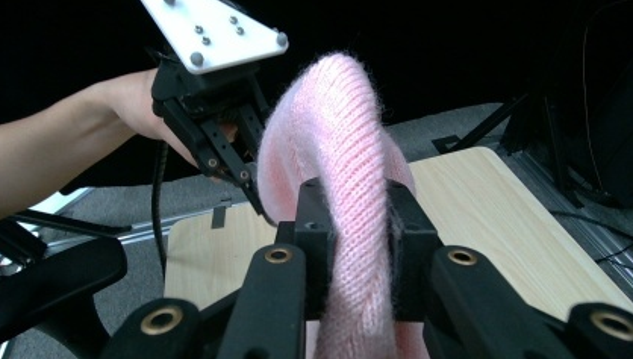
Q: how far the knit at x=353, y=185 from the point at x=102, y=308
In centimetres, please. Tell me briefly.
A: A straight line from the knit at x=353, y=185 to the point at x=102, y=308 would be 139.1cm long.
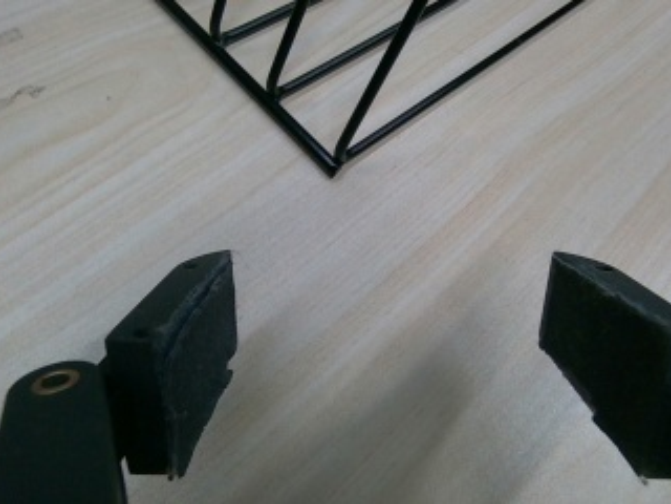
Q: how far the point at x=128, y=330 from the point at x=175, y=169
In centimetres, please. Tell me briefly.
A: A straight line from the point at x=128, y=330 to the point at x=175, y=169 would be 8.6cm long.
